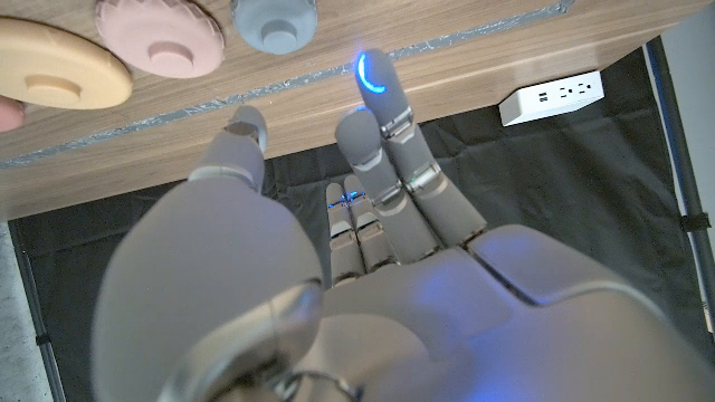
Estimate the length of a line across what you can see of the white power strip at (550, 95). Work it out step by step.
Actual size ≈ 5.5 cm
Opposite edges: (547, 83), (555, 114)
Apparent size = √((555 - 547)² + (114 - 83)²) = 32 px
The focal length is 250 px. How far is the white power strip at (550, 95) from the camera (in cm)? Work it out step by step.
Distance from the camera = focal length × actual size / apparent size = 250 × 5.5 / 32 = 43.0 cm
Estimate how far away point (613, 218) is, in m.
0.479
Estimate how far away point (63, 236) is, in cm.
67.1
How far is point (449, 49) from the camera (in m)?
0.282
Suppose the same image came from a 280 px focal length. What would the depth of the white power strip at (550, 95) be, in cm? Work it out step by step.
Distance from the camera = focal length × actual size / apparent size = 280 × 5.5 / 32 = 48.1 cm
